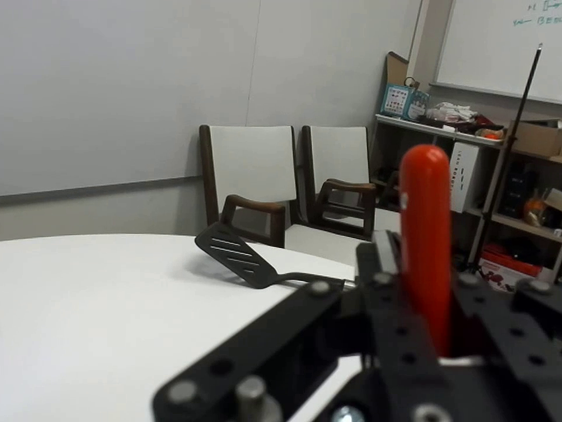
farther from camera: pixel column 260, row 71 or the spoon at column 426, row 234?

pixel column 260, row 71

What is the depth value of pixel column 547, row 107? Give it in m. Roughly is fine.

2.2

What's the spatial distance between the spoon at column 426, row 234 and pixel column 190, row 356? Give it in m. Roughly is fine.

0.3

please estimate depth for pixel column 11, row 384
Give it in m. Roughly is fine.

0.4

